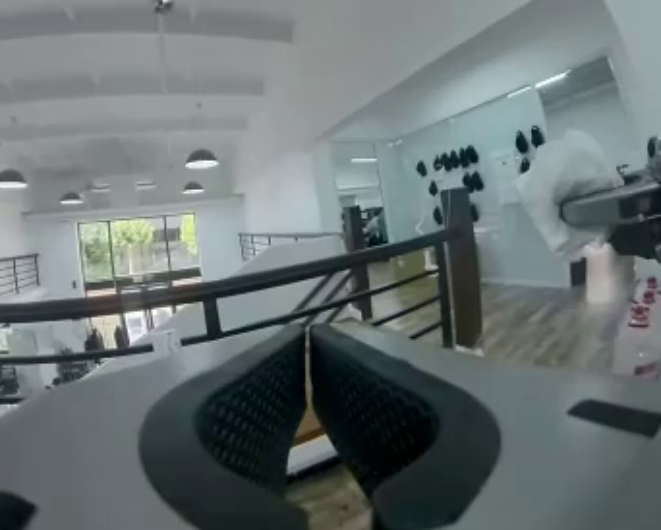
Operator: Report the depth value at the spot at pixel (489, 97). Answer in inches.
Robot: 110.9 inches
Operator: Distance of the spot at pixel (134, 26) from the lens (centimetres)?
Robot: 203.8 centimetres
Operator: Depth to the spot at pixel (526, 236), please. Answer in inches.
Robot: 124.5 inches
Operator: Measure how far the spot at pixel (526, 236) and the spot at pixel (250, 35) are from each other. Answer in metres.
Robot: 4.133 metres
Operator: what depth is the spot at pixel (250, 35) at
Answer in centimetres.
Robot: 270.9 centimetres
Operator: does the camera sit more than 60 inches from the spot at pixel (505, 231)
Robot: Yes
